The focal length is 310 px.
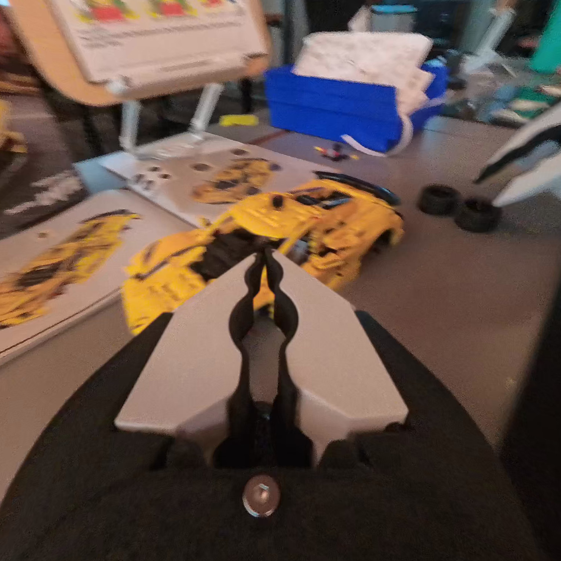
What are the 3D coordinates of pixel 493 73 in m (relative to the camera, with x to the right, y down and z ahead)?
(0.719, -0.706, 1.080)

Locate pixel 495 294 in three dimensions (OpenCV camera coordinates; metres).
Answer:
(0.191, 0.013, 0.284)

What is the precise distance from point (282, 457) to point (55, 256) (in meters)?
0.311

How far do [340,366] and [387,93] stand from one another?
52.8 cm

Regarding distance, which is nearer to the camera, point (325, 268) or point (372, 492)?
point (372, 492)

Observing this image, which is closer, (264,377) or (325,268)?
(264,377)

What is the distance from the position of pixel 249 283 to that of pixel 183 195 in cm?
32.4

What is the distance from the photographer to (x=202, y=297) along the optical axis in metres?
0.101

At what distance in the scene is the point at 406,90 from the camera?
569 mm

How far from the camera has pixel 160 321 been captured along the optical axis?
9.0 centimetres

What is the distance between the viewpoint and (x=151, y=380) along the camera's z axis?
0.072 metres

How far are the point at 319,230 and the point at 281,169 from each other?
273 millimetres

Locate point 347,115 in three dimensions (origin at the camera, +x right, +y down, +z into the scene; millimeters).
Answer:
(114, -290, 546)

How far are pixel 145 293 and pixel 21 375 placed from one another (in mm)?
107

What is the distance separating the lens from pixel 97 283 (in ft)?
0.940

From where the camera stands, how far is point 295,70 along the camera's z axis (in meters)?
0.634

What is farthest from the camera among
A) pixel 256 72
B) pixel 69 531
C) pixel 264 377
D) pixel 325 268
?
pixel 256 72

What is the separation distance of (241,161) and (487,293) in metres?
0.400

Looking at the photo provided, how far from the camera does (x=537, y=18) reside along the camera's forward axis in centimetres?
315.0

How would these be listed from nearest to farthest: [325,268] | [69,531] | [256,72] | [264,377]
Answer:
1. [69,531]
2. [264,377]
3. [325,268]
4. [256,72]

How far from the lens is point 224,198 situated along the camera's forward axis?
39.8 cm

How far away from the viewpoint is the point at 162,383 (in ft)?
0.234
